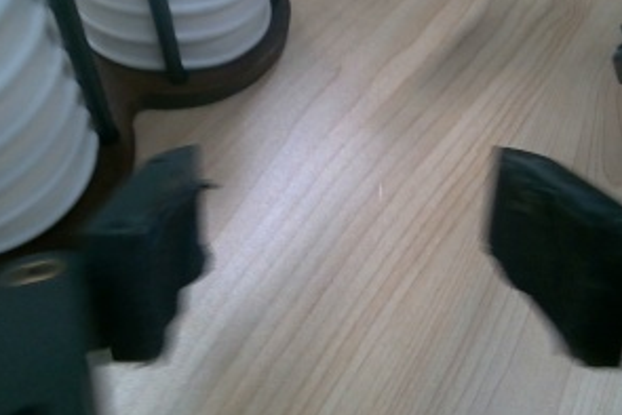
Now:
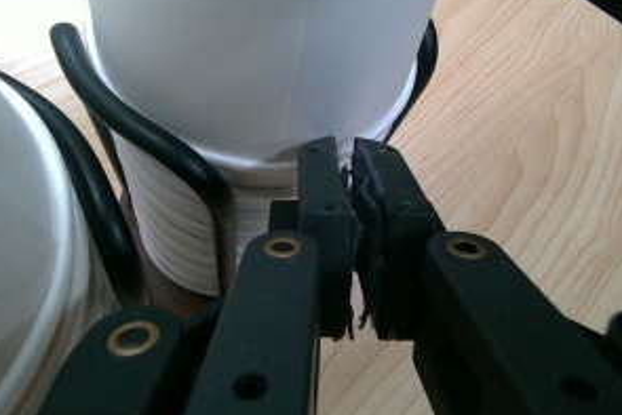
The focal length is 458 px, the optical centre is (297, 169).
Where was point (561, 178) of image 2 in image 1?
out of view
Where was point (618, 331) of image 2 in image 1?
on the gripper
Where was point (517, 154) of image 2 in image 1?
out of view
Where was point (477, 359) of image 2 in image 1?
on the gripper
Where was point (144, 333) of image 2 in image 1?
on the gripper
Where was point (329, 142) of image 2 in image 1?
out of view
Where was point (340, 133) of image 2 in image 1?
out of view
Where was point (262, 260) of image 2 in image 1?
on the gripper
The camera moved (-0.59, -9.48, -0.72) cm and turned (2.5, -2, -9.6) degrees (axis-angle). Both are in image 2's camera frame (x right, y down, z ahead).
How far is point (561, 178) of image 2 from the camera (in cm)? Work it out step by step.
Same point in image 1: out of view, so can't triangulate
Depth by eye ~ 28.3 cm
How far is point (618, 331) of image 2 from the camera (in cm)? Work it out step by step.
Same point in image 1: it moves with the camera, so can't triangulate
Depth by eye ~ 5.6 cm
